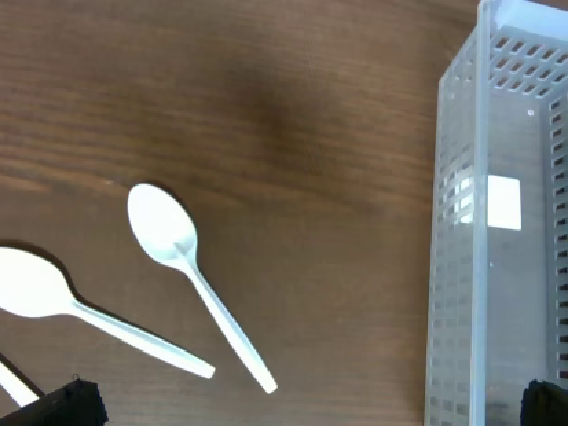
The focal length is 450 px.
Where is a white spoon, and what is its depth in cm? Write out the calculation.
Pixel: (161, 224)
Edges: (135, 186), (271, 390)
Apparent span = √((271 - 135)² + (390 - 186)²) = 245 px
Real span ≈ 17.3 cm
Distance = focal length · real span / apparent span = 450 · 17.3 / 245 = 31.8 cm
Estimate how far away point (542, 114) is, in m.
0.401
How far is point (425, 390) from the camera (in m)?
0.332
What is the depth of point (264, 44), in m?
0.365
